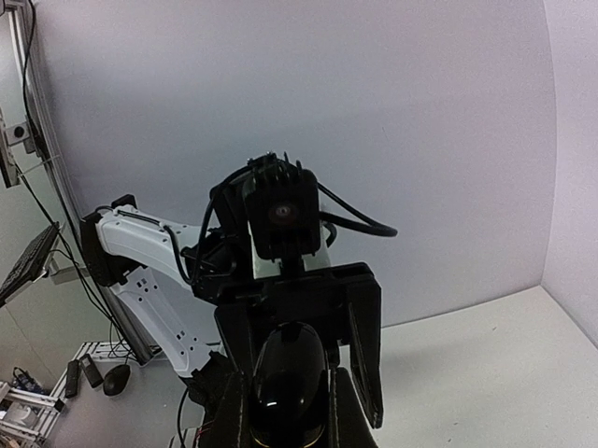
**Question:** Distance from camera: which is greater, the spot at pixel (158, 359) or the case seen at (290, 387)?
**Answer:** The spot at pixel (158, 359) is more distant.

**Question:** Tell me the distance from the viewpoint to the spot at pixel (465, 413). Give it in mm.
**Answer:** Maybe 439 mm.

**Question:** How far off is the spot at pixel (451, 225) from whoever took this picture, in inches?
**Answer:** 23.7 in from the camera.

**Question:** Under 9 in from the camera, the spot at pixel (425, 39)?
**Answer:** no

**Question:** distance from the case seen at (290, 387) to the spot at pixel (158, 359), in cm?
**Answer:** 80.2 cm

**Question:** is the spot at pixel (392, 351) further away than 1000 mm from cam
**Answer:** no

